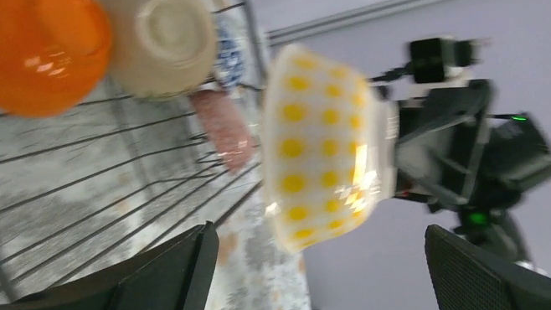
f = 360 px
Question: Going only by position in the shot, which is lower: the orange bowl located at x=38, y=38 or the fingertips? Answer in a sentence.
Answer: The fingertips are lower in the shot.

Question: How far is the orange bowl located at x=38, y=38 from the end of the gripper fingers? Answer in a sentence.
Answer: Distance from the claw tips to the orange bowl is estimated at 0.223 metres.

